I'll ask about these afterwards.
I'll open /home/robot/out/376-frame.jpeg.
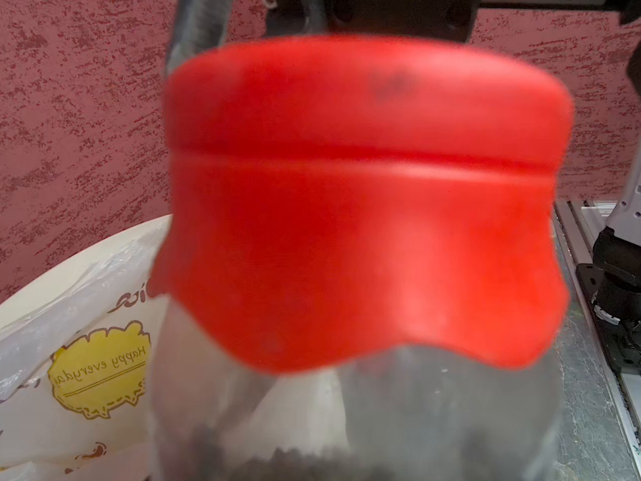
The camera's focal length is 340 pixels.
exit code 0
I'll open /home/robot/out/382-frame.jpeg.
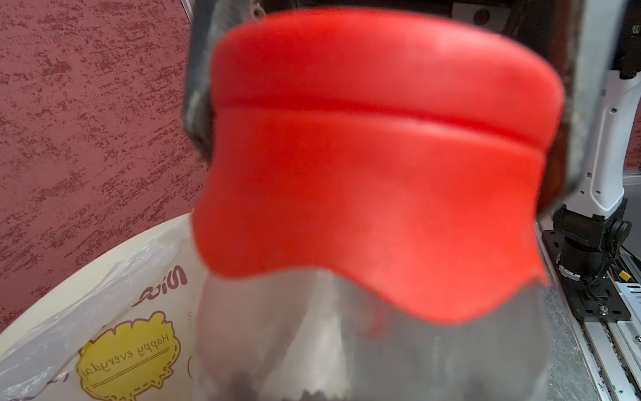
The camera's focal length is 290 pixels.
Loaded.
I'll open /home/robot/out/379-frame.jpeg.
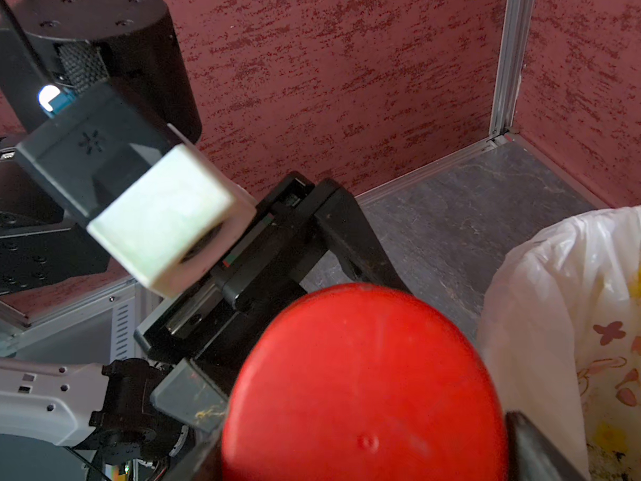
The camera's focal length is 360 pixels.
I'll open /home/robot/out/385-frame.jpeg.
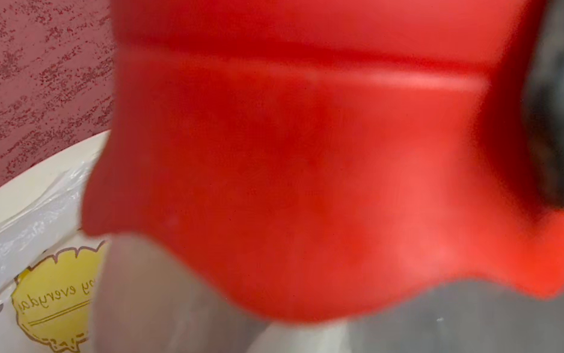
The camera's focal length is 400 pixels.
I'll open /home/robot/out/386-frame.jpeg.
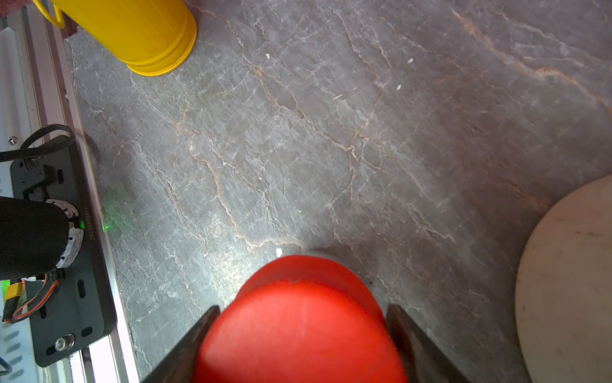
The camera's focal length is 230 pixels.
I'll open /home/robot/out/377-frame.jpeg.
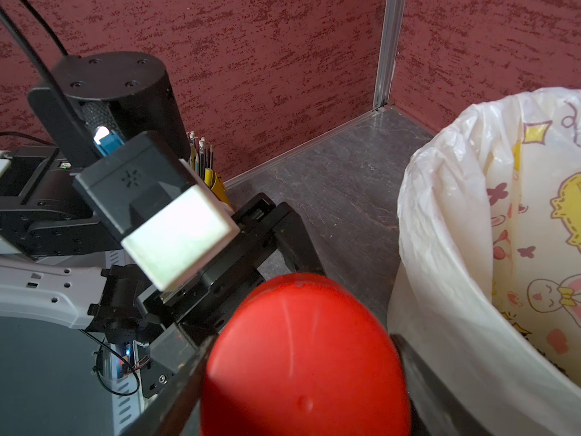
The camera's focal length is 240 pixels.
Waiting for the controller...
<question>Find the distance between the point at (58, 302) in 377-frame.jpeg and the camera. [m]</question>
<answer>About 0.299 m.</answer>
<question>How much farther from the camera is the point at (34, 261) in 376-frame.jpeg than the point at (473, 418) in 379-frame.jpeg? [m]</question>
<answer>0.413 m.</answer>
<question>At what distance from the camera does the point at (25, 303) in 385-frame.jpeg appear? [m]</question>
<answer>About 0.283 m.</answer>
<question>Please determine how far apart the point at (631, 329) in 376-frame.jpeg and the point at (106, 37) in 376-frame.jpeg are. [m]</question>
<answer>About 0.892 m.</answer>
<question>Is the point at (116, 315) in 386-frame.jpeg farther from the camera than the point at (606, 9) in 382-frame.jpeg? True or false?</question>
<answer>True.</answer>
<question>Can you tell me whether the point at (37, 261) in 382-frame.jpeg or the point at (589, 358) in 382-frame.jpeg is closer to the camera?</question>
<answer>The point at (589, 358) in 382-frame.jpeg.</answer>
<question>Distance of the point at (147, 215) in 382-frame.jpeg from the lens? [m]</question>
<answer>About 0.626 m.</answer>
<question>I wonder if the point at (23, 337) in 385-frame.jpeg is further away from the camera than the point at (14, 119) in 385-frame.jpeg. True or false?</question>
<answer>False.</answer>
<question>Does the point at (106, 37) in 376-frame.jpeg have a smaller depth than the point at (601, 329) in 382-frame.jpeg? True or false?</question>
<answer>False.</answer>
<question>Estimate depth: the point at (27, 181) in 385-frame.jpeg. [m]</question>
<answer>About 0.323 m.</answer>
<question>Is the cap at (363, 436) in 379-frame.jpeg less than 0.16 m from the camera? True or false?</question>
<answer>True.</answer>
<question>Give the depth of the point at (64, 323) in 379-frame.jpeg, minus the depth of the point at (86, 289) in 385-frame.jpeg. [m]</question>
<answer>0.370 m.</answer>
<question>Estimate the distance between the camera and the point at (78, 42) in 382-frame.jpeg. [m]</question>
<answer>About 0.544 m.</answer>
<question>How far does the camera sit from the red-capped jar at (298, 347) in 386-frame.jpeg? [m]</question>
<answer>About 0.065 m.</answer>
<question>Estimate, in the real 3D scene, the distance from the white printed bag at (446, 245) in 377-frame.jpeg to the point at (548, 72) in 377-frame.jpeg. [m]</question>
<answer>About 0.502 m.</answer>
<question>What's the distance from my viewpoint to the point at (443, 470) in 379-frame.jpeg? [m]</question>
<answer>About 0.073 m.</answer>
